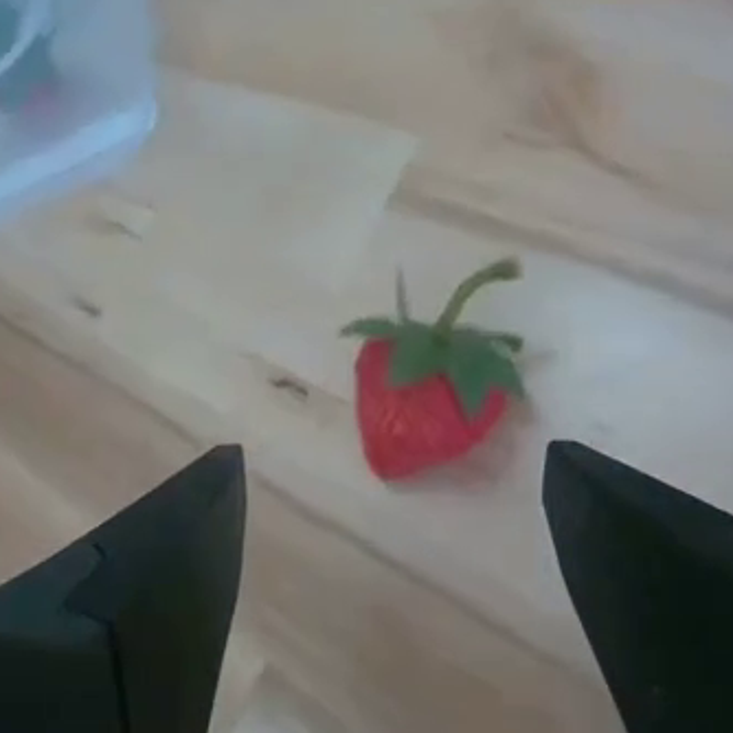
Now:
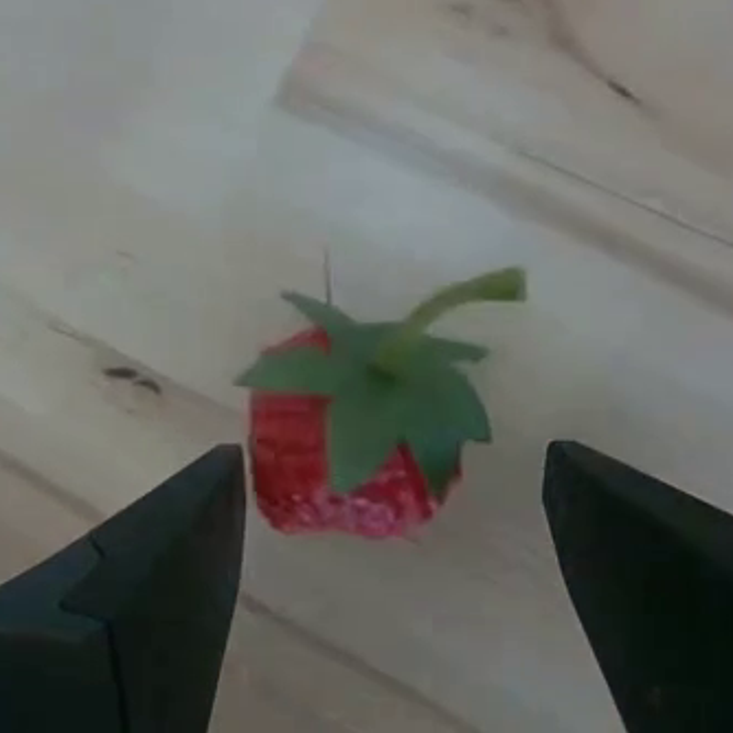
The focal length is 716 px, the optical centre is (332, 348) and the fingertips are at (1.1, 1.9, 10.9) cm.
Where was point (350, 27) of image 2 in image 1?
[433, 153]
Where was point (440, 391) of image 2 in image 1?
[479, 352]
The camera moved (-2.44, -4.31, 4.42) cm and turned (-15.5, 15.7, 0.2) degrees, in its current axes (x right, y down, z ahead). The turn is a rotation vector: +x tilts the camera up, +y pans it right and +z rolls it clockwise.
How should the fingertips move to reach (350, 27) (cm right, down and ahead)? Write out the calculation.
In image 1: (433, 153)
Lens distortion: small
Without the rotation = (433, 153) rotated by (15.5, -15.7, -0.2) degrees = (233, -78)
Disparity in x = 233 - 350 = -117 px
Pixels from centre = 233 - 332 = -99 px
Depth = (focal length * move right - pixels from centre * move ahead) / disparity = (716 * (-2.44) - (-99) * 4.42) / (-117) = (-1747.04 - (-437.58)) / (-117) = -1309.46 / (-117) = 11.2 cm
Right of the camera = (x - centre x) * depth / focal length = (350 - 332) * 11.2 / 716 = 0.3 cm
Down from the camera = (y - centre y) * depth / focal length = (27 - 348) * 11.2 / 716 = -5.0 cm
From the fingertips = (right, down, depth) - fingertips = (0.3, -5.0, 11.2) - (1.1, 1.9, 10.9) = (-0.8, -6.9, 0.3) cm
Between the fingers? no
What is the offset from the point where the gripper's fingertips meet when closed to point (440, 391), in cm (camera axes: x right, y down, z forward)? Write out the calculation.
In image 1: (479, 352)
Lens distortion: small
Without the rotation = (479, 352) rotated by (15.5, -15.7, -0.2) degrees = (281, 154)
Disparity in y = 154 - 391 = -237 px
Pixels from centre = 154 - 348 = -194 px
Depth = (focal length * move down - pixels from centre * move ahead) / disparity = (716 * (-4.31) - (-194) * 4.42) / (-237) = (-3085.96 - (-857.48)) / (-237) = -2228.48 / (-237) = 9.4 cm
Right of the camera = (x - centre x) * depth / focal length = (440 - 332) * 9.4 / 716 = 1.4 cm
Down from the camera = (y - centre y) * depth / focal length = (391 - 348) * 9.4 / 716 = 0.6 cm
From the fingertips = (right, down, depth) - fingertips = (1.4, 0.6, 9.4) - (1.1, 1.9, 10.9) = (0.3, -1.3, -1.5) cm
Between the fingers? maybe
